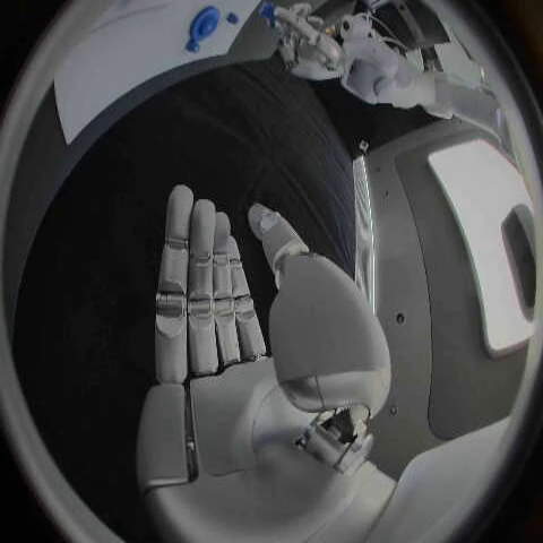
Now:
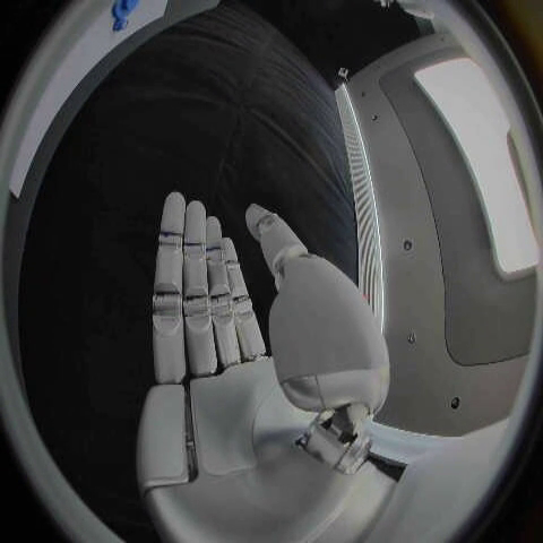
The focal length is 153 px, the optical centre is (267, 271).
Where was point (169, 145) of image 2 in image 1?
[200, 168]
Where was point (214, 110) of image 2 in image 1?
[245, 151]
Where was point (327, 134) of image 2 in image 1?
[340, 200]
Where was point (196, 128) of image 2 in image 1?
[226, 162]
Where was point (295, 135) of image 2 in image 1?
[311, 195]
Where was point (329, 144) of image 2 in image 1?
[340, 210]
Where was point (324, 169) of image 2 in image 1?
[331, 233]
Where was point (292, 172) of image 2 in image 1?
[302, 229]
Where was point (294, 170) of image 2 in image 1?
[305, 228]
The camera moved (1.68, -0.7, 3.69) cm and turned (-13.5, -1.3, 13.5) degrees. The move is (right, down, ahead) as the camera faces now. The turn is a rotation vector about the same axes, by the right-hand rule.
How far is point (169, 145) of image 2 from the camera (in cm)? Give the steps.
In image 1: (200, 168)
Lens distortion: too large to triangulate
Depth by eye ≈ 43.6 cm
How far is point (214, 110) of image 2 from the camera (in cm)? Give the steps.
In image 1: (245, 151)
Lens distortion: too large to triangulate
Depth by eye ≈ 54.4 cm
